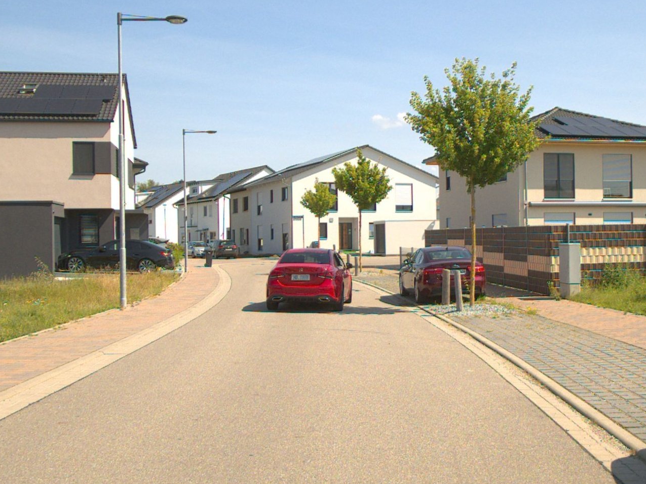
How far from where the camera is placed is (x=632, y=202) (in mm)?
39642

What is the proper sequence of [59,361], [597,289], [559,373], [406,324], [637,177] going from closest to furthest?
1. [559,373]
2. [59,361]
3. [406,324]
4. [597,289]
5. [637,177]

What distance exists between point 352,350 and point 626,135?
104 ft

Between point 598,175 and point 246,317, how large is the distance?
2706 cm

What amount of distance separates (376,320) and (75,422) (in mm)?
10354

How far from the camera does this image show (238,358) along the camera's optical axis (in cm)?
1106

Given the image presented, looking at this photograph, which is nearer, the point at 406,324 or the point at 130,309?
the point at 406,324

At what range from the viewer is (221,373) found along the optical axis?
9.73m

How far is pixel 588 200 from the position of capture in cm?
3936

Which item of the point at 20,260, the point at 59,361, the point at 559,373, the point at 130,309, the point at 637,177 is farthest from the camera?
the point at 637,177

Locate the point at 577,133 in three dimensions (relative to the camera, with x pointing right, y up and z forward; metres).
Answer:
(12.38, 5.01, 39.19)

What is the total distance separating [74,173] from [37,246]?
159 inches

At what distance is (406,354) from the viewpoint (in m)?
11.6

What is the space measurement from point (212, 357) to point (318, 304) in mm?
7992

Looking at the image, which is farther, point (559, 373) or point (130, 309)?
point (130, 309)

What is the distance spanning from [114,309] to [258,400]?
1151 centimetres

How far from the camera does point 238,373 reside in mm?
9758

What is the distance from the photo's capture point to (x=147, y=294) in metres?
23.3

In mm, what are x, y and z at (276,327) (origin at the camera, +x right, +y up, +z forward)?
(-851, -1513, 15282)

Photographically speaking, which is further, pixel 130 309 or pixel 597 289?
pixel 597 289

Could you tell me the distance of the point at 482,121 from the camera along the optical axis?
61.7ft

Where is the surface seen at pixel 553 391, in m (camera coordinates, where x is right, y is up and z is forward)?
(2.46, -1.52, 8.66)

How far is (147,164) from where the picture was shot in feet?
174
